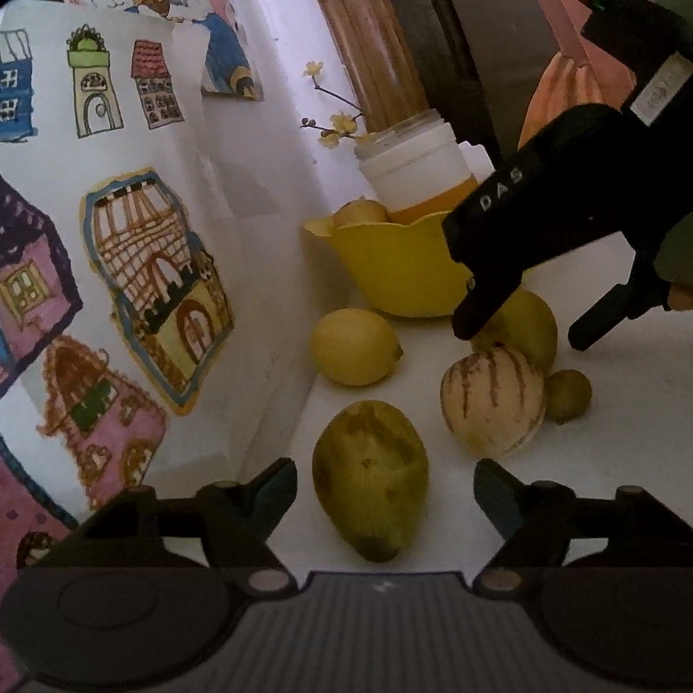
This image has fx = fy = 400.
Seen from the camera, does reaching the striped melon from its right put the hand between the lemon and the striped melon? no
Would moving the striped melon a bit to the left, as the camera sees it, bring it sideways closer to the lemon? yes
Scanning the image like a line of English text, which would you come to first, the rounder green fruit located at (528, 325) or the long green-yellow mango? the long green-yellow mango
In standard image pixel coordinates, would the check x(the rounder green fruit located at (528, 325)) > x(the long green-yellow mango) pass? yes
